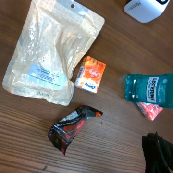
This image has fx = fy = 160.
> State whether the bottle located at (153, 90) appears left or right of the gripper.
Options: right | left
right
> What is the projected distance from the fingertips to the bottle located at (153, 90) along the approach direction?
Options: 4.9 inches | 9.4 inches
9.4 inches
